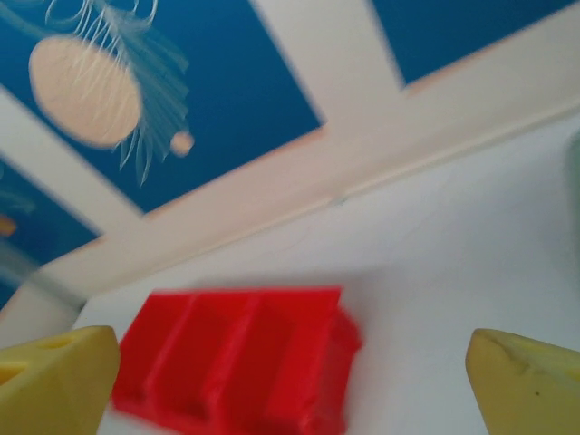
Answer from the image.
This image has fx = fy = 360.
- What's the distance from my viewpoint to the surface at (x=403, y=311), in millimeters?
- 414 millimeters
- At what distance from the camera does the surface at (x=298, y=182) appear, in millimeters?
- 632 millimeters
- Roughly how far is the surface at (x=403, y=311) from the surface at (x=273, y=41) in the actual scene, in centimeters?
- 38.9 centimeters
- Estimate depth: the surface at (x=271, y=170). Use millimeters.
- 621 millimeters
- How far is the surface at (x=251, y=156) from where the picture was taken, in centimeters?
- 60.6 centimeters
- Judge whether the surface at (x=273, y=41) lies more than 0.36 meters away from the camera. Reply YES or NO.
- YES
